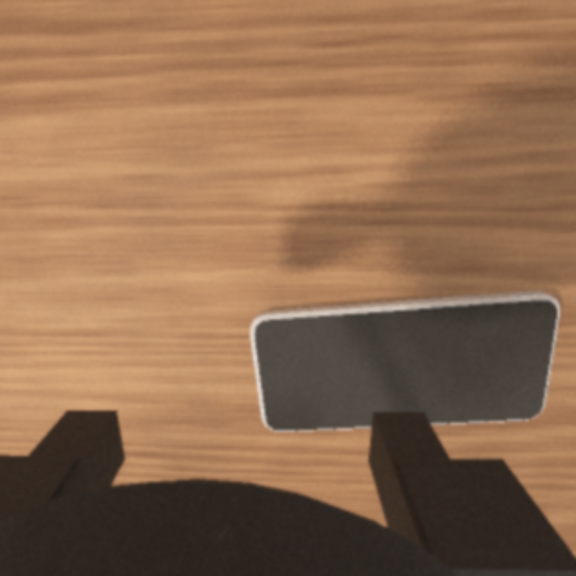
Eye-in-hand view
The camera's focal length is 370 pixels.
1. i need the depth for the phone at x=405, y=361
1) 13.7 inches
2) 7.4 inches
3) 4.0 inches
2) 7.4 inches
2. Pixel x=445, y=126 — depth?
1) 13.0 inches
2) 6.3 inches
2) 6.3 inches
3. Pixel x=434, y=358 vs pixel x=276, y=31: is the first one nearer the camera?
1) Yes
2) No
2) No
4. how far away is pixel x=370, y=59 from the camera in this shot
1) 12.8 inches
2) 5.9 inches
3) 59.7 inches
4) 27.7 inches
2) 5.9 inches
